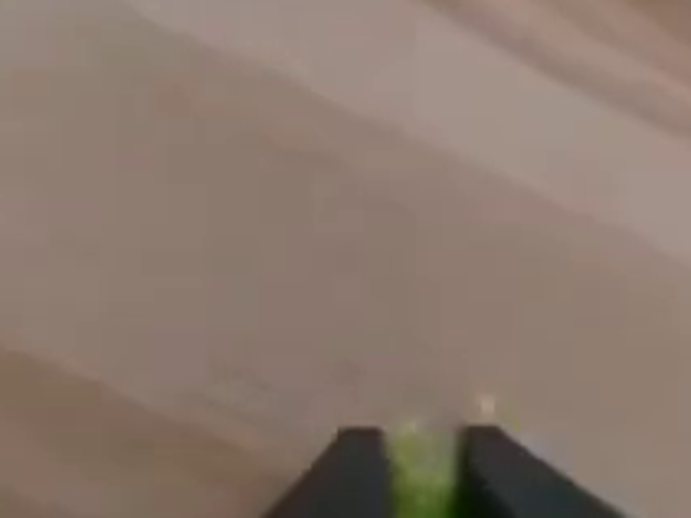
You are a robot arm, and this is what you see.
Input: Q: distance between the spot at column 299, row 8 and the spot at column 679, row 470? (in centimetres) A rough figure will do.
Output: My estimate is 7 centimetres.
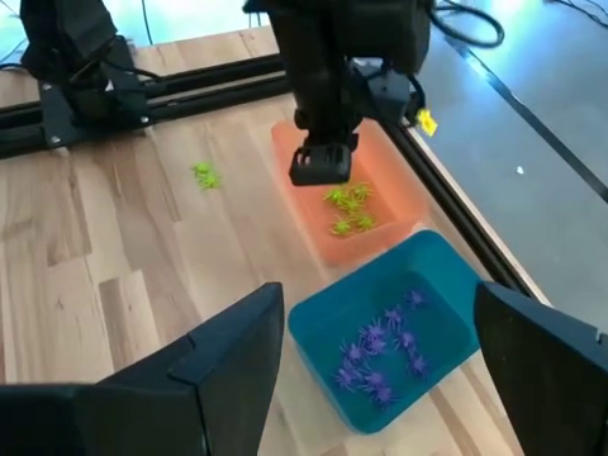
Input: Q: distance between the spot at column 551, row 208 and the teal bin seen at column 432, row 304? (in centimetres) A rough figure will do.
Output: My estimate is 147 centimetres.
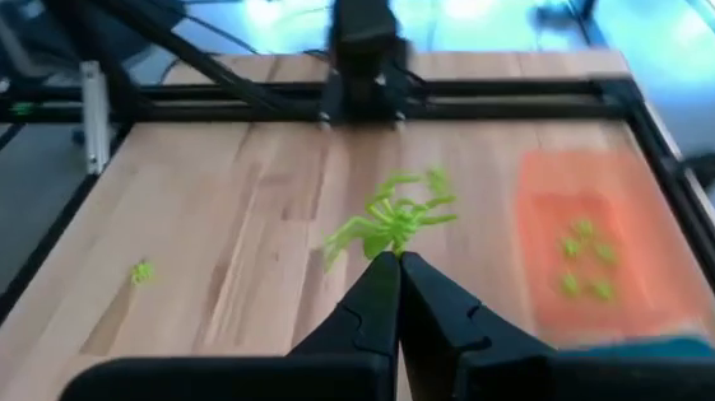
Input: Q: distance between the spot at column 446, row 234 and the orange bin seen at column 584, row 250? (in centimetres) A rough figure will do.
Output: My estimate is 14 centimetres.
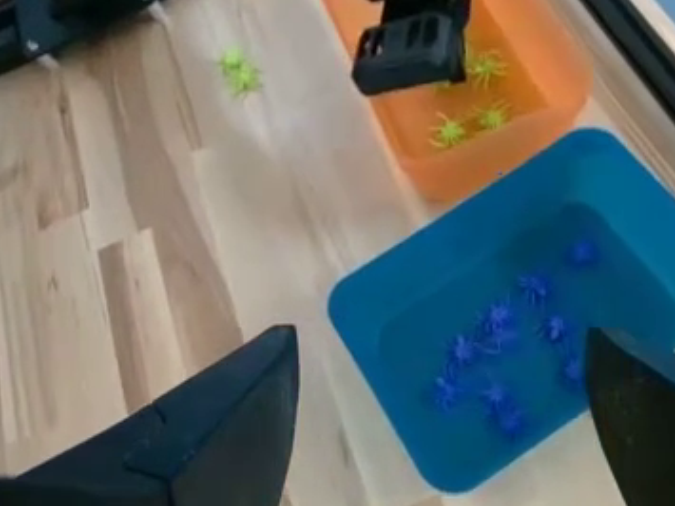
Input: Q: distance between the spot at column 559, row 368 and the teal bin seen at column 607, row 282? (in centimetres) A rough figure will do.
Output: My estimate is 6 centimetres.
